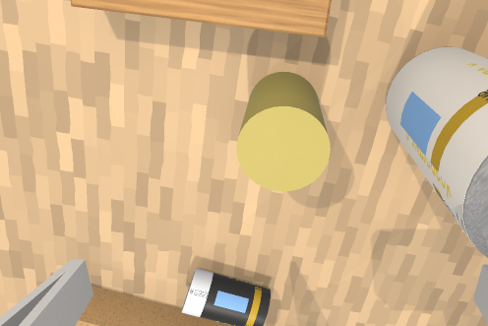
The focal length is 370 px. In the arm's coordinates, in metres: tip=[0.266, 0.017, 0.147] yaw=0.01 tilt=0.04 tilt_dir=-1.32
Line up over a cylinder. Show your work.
Cylinder: pixel (283, 134)
Spot straight below the gripper: (284, 132)
Error right in the image ~ 0.000 m
Error up in the image ~ -0.001 m
Image right, in the arm's axes = (cos(yaw), sin(yaw)) = (cos(0.01), sin(0.01)) = (1.000, 0.010)
Image up, in the arm's axes = (-sin(yaw), cos(yaw)) = (-0.010, 1.000)
Move = error right * image right + error up * image up = 0.000 * (1.000, 0.010) + (-0.001) * (-0.010, 1.000) = (0.000, -0.001) m
New position = tip + move = (0.266, 0.017) + (0.000, -0.001) = (0.266, 0.016) m
Length of the move = sqrt(0.000**2 + (-0.001)**2) = 0.001 m
Lined up before the move (within 0.02 m)? 0.001 < 0.02, so yes
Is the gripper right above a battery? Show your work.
Battery: pixel (227, 300)
Spot straight below the gripper: (284, 132)
Error right in the image ~ -0.041 m
Error up in the image ~ -0.151 m
Image right, in the arm's axes = (cos(yaw), sin(yaw)) = (cos(0.01), sin(0.01)) = (1.000, 0.010)
Image up, in the arm's axes = (-sin(yaw), cos(yaw)) = (-0.010, 1.000)
Move = error right * image right + error up * image up = -0.041 * (1.000, 0.010) + (-0.151) * (-0.010, 1.000) = (-0.039, -0.151) m
New position = tip + move = (0.266, 0.017) + (-0.039, -0.151) = (0.227, -0.134) m
Length of the move = sqrt((-0.039)**2 + (-0.151)**2) = 0.156 m
Lined up (within 0.02 m)? 0.156 >= 0.02, so no
